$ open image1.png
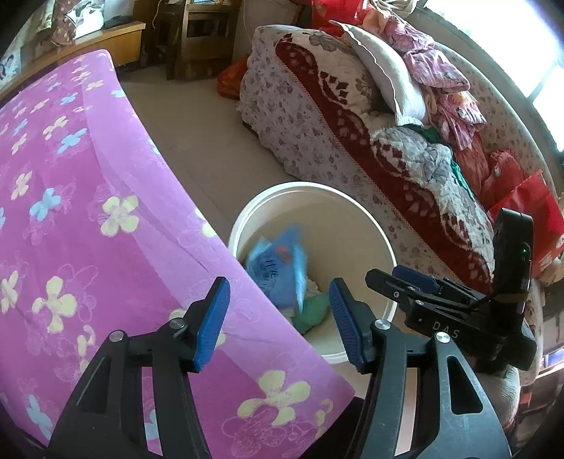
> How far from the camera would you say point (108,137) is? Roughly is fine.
0.16 metres.
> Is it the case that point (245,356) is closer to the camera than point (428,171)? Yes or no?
Yes.
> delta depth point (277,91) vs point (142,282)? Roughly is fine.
0.50 metres.
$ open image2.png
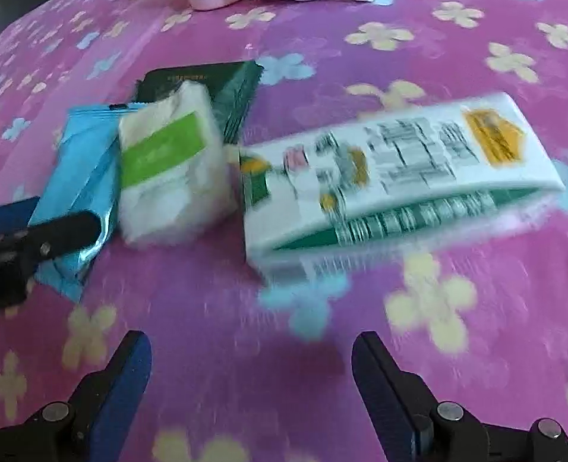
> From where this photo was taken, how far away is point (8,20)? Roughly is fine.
1.10 metres.
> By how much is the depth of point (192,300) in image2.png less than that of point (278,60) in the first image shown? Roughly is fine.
0.35 metres.
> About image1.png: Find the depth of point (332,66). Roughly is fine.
0.46 metres.
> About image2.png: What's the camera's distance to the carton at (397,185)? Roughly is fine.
0.11 metres.
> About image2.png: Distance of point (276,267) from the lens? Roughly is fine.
0.12 metres.
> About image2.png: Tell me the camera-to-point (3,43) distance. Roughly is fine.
0.63 metres.
